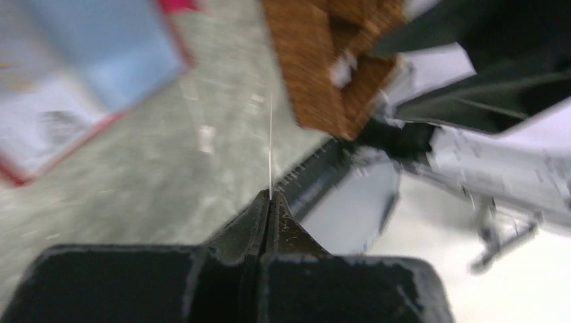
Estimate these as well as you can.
I want to know how far the spot at pixel (392,62) is from the camera. Measure in inches. Reply in plain English.
Answer:
I'd say 18.2 inches.
Distance from camera to the spot at pixel (128,23): does it exceed 10 inches? (Y/N)
Answer:
N
How far into the scene is the spot at pixel (438,18), counting from the camera, in inches? Reply in plain English.
Answer:
It's roughly 7.1 inches from the lens.
What distance is there between the spot at pixel (187,75) and the spot at pixel (156,13), in inches? Reply in plain English.
Answer:
That's roughly 2.3 inches.
